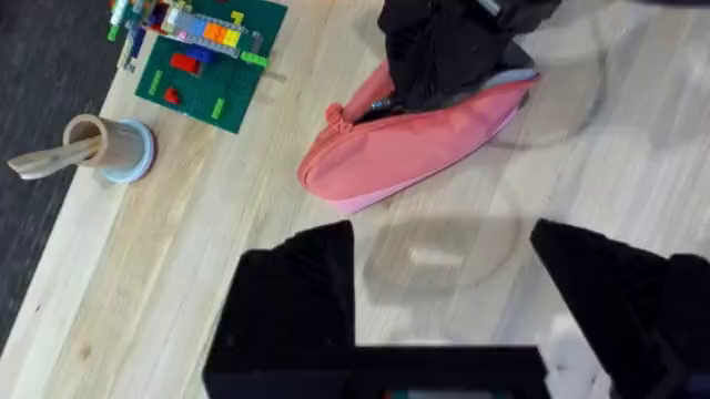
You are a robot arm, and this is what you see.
What distance is there between the small cup seen at (x=117, y=150) and the bag seen at (x=411, y=150) in centimetres? -> Around 33.2 cm.
Which is nearer in depth, the bag seen at (x=411, y=150) or the small cup seen at (x=117, y=150)? -> The bag.
Is the spot at pixel (x=70, y=368) in excess of 100 cm from the lens? Write 1 for yes and 0 for no. -> 0
I'd like the distance from the camera to the spot at pixel (x=421, y=145). [centimetres] -> Around 34.7 cm.
